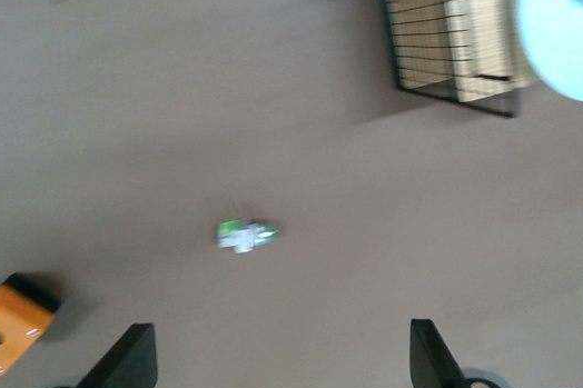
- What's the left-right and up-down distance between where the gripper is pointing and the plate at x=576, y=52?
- 254mm to the right; 148mm up
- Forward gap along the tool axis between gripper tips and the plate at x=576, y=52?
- Roughly 245mm
